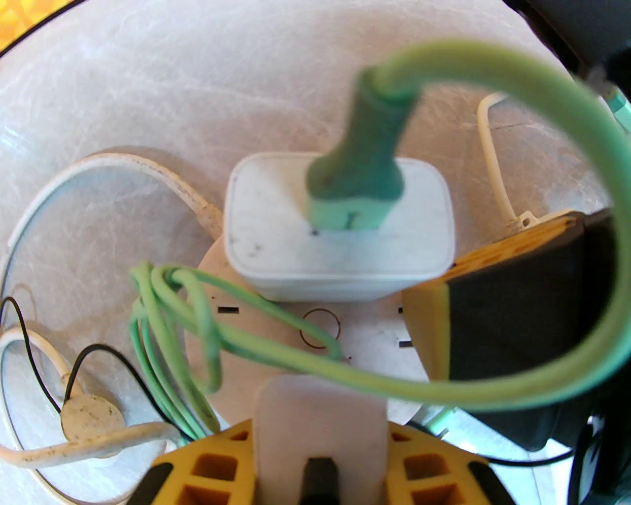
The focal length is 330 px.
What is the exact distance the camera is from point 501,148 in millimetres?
164

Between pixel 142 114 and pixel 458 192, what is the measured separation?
182 millimetres

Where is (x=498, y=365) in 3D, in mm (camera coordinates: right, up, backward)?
(45, -24, -67)

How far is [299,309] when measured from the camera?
0.418 feet

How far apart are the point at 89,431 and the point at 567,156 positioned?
32.5 centimetres

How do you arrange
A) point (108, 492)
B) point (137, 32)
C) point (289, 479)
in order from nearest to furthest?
point (289, 479)
point (108, 492)
point (137, 32)

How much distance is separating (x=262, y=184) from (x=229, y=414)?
0.107 metres

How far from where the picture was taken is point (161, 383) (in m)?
0.133

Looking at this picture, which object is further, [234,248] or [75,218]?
[75,218]

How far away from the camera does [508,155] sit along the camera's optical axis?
6.42 inches

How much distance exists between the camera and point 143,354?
0.136 meters

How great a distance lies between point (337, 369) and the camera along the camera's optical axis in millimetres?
64

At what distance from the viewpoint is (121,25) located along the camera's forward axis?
0.168 m

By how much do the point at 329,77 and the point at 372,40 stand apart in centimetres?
4.6

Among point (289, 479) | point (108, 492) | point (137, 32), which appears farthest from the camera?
point (137, 32)

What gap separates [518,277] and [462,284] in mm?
15

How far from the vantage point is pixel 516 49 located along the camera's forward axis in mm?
178

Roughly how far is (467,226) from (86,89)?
25.8 cm

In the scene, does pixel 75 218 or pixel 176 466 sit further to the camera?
pixel 75 218

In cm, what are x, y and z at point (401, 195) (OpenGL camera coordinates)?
(1.7, 1.3, -6.2)

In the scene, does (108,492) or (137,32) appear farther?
(137,32)

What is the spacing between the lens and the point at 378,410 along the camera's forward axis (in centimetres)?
6.2

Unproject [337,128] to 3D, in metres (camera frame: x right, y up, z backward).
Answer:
(0.013, 0.069, -0.159)
